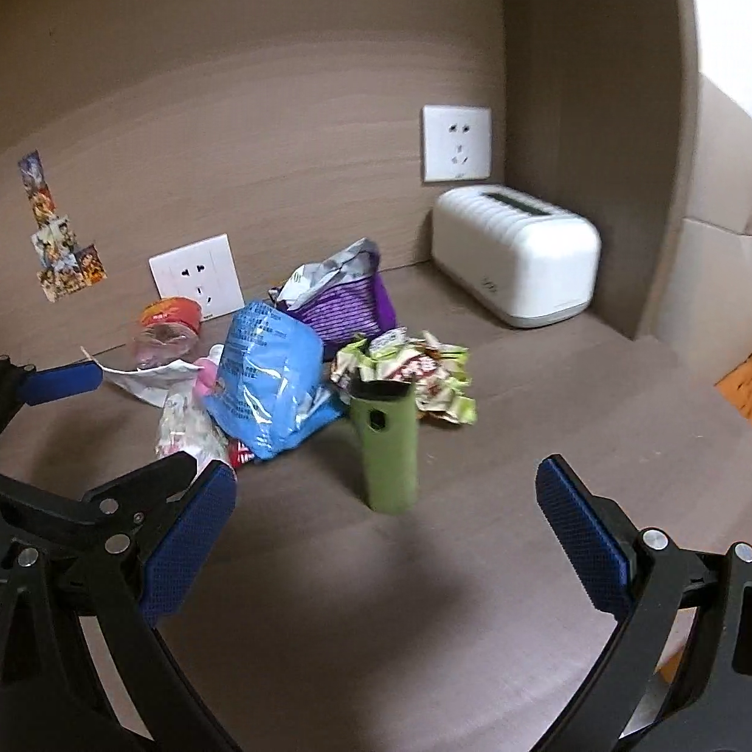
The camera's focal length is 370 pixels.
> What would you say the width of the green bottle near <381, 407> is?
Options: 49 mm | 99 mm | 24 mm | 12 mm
24 mm
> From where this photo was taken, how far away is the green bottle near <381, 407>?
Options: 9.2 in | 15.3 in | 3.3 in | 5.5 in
5.5 in
